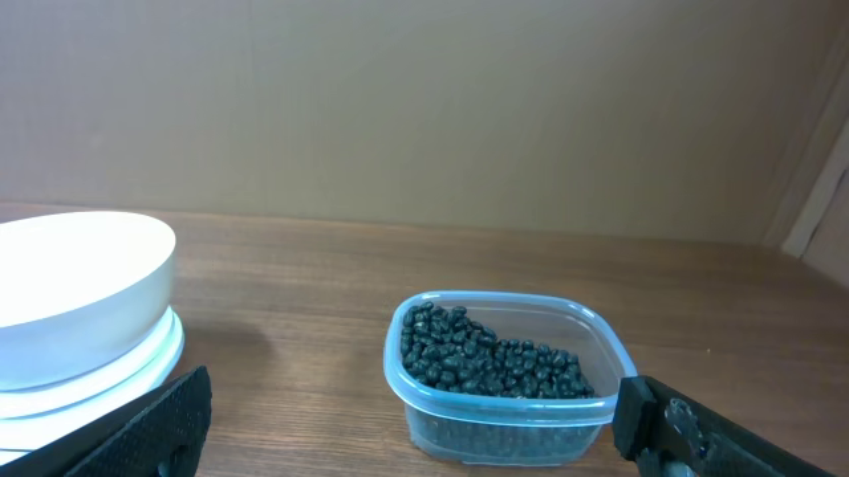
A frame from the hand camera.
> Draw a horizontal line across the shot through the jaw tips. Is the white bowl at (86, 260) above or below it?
In the shot, the white bowl at (86, 260) is above the jaw tips.
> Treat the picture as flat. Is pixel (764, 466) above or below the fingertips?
Pixel (764, 466) appears below the fingertips in the picture.
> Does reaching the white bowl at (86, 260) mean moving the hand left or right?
Hmm, left.
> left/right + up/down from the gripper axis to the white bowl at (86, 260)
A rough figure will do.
Move the gripper 29 cm to the left and 10 cm down.
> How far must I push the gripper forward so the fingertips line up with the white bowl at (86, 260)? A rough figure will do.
That'd be 25 cm.
